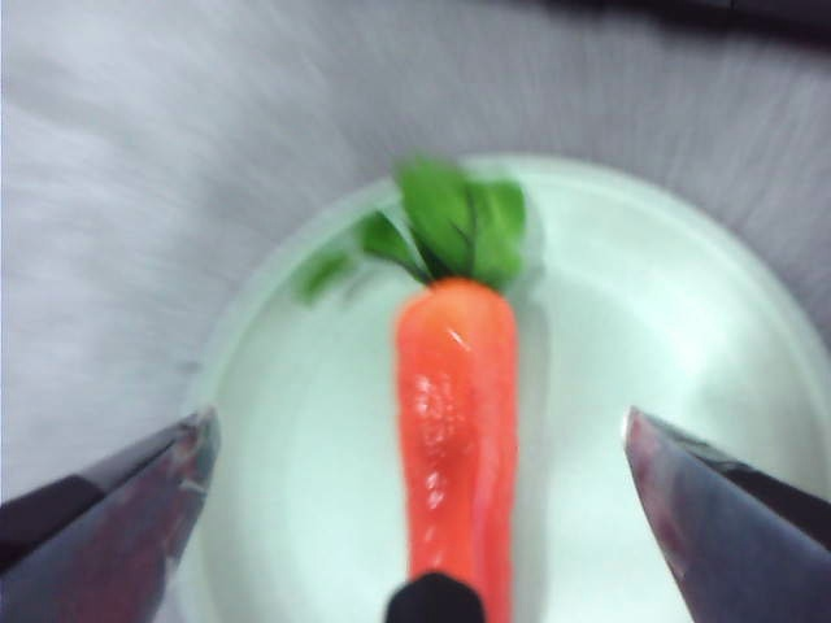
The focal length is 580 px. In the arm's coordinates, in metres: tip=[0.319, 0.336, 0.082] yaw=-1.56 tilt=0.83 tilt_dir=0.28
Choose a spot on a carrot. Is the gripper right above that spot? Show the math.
Carrot: pixel (453, 414)
Going straight down, the gripper lands at: (459, 452)
Gap right in the picture ≈ -0.001 m
Gap up in the picture ≈ 0.010 m
Picture right, in the arm's axes = (cos(yaw), sin(yaw)) = (cos(-1.56), sin(-1.56)) = (0.011, -1.000)
Picture up, in the arm's axes = (-sin(yaw), cos(yaw)) = (1.000, 0.011)
Move = gap right * picture right + gap up * picture up = -0.001 * (0.011, -1.000) + 0.010 * (1.000, 0.011) = (0.010, 0.001) m
New position = tip + move = (0.319, 0.336) + (0.010, 0.001) = (0.329, 0.337) m
Length of the move = sqrt(0.010^2 + 0.001^2) = 0.010 m
Lined up (within 0.02 m)? 0.010 < 0.02, so yes
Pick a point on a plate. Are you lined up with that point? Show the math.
Plate: pixel (651, 338)
Going straight down, the gripper lands at: (459, 452)
Gap right in the picture ≈ 0.058 m
Gap up in the picture ≈ 0.038 m
Picture right, in the arm's axes = (cos(yaw), sin(yaw)) = (cos(-1.56), sin(-1.56)) = (0.011, -1.000)
Picture up, in the arm's axes = (-sin(yaw), cos(yaw)) = (1.000, 0.011)
Move = gap right * picture right + gap up * picture up = 0.058 * (0.011, -1.000) + 0.038 * (1.000, 0.011) = (0.039, -0.058) m
New position = tip + move = (0.319, 0.336) + (0.039, -0.058) = (0.358, 0.278) m
Length of the move = sqrt(0.039^2 + (-0.058)^2) = 0.070 m
Lined up (within 0.02 m)? 0.070 >= 0.02, so no
